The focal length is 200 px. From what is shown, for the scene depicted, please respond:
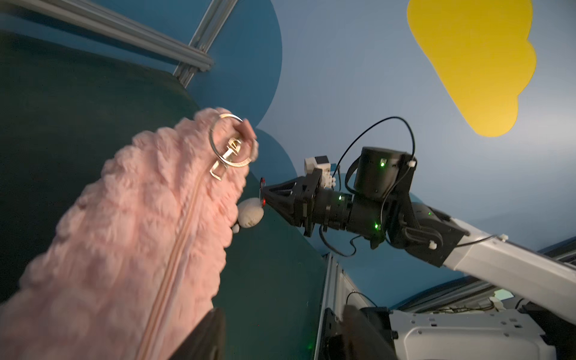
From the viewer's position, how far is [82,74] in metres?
0.341

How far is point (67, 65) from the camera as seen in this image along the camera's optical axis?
0.331 metres

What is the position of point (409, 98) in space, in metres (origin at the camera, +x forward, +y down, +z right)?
(0.481, -0.216, 0.300)

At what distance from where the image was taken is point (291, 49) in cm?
51.8

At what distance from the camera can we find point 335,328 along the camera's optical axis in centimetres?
46.5

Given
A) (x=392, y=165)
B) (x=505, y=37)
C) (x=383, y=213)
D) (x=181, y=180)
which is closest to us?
(x=181, y=180)

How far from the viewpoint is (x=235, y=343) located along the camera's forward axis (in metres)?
0.297

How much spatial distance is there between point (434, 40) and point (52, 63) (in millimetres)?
706

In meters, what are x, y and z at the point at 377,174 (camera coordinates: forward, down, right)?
(0.258, -0.025, 0.120)

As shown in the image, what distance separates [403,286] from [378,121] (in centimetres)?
48.8

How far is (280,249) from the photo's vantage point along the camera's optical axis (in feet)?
1.630

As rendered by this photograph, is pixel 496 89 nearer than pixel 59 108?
No

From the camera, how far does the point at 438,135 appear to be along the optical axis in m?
0.485

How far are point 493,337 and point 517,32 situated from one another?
52.7cm

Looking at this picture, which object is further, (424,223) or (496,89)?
(496,89)

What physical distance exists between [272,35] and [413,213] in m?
0.522

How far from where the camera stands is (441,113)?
0.471 m
